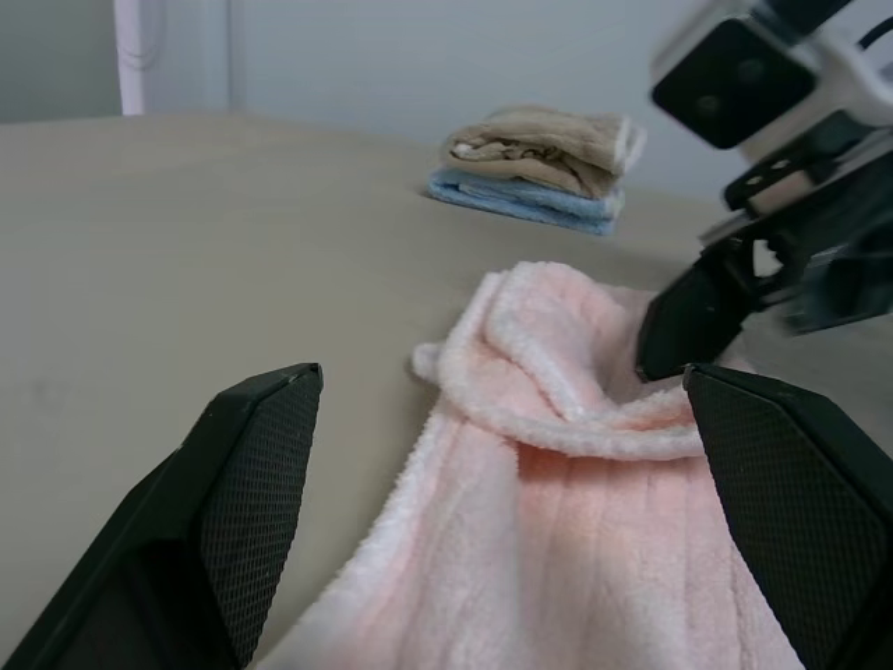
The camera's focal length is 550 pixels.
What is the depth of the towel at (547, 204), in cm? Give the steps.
True size ≈ 16.0 cm
Edges: (429, 190), (619, 213)
Size in pixels = √((619 - 429)² + (213 - 190)²) = 191 px
Distance = focal length × true size / size in pixels = 550 × 16.0 / 191 = 46.1 cm
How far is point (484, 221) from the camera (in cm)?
44.3
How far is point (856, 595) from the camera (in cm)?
6.1
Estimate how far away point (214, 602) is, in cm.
6.2
